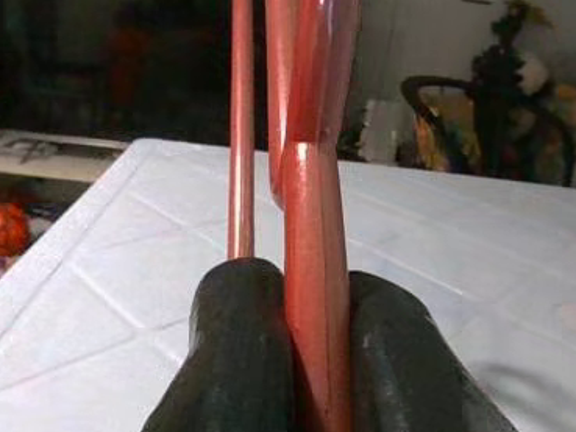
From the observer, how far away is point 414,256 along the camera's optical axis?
0.525m

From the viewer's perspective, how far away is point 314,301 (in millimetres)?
78

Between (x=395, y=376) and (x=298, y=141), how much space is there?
0.040 metres

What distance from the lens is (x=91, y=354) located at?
322 millimetres

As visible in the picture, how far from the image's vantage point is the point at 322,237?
0.276 ft

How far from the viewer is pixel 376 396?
6.5cm

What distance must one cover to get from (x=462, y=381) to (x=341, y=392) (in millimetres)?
14

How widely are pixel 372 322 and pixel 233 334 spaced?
16 millimetres

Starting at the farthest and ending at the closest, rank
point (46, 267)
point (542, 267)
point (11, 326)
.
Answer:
point (542, 267) → point (46, 267) → point (11, 326)

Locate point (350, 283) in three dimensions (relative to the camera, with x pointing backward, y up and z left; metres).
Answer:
(-0.087, -0.009, -0.009)

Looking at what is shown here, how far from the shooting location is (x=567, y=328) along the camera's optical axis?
17.27 inches

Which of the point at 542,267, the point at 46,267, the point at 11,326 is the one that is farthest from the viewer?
the point at 542,267

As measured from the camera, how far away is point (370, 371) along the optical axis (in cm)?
6.8

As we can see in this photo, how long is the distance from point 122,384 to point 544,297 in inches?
13.00

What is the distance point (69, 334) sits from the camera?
33.7 centimetres

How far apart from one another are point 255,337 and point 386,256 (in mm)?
453

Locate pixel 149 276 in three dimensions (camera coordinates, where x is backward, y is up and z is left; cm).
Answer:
(-42.1, -4.1, 9.2)

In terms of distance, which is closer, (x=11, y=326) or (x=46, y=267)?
(x=11, y=326)

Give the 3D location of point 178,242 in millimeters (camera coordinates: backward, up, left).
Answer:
(-488, -21, 84)

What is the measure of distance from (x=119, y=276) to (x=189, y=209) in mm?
159

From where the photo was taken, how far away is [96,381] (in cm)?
30.0

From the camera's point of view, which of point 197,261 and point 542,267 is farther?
point 542,267

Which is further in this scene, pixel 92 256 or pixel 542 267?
pixel 542 267
